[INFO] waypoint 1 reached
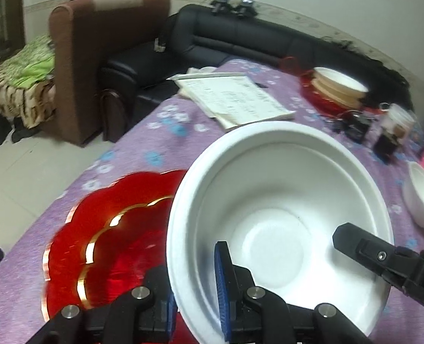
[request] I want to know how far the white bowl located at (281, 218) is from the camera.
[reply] 137 millimetres.
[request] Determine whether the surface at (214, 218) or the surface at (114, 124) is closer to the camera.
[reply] The surface at (214, 218).
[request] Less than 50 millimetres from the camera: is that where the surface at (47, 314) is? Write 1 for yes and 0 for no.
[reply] 0
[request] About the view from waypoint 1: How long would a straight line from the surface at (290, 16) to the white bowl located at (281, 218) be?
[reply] 1660 millimetres.
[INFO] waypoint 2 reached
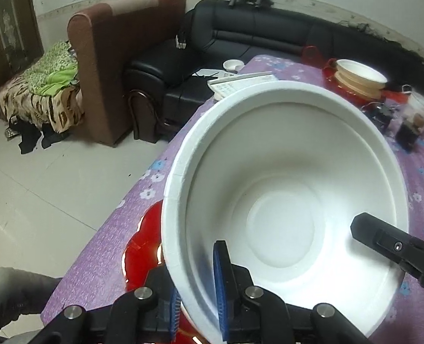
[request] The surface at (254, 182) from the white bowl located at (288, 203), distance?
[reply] 28 millimetres.
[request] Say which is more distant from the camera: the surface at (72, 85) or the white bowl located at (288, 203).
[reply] The surface at (72, 85).
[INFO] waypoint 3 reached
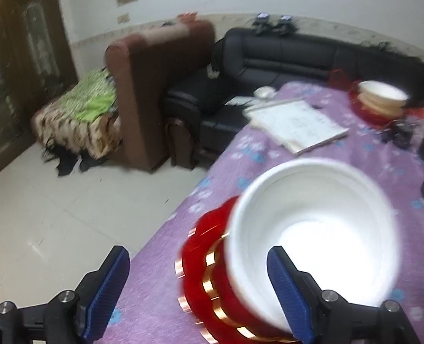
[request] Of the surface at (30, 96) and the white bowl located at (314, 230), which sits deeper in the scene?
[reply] The surface at (30, 96).
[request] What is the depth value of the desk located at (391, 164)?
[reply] 368 millimetres.
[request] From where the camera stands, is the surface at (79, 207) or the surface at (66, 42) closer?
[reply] The surface at (79, 207).
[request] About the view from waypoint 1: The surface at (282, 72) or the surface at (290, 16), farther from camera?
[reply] The surface at (290, 16).
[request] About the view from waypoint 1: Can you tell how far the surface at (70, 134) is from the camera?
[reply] 1221 millimetres.
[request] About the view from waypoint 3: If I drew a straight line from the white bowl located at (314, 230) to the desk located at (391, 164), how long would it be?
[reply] 324 millimetres.
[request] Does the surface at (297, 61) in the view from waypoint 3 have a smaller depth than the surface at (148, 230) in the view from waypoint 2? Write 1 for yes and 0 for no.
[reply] 0
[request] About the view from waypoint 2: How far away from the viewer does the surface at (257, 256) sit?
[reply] 132 millimetres.
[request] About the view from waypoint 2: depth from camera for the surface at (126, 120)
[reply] 1389 millimetres.
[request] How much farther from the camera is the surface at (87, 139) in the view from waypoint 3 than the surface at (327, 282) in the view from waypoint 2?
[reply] 1374 millimetres.
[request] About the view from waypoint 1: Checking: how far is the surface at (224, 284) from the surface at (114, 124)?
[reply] 1371 millimetres.
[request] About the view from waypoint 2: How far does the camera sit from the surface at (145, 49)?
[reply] 1255 millimetres.
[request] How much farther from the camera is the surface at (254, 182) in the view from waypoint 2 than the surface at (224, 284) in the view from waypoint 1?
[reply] 62 millimetres.
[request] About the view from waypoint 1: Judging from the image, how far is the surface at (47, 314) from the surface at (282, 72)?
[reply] 755 millimetres.
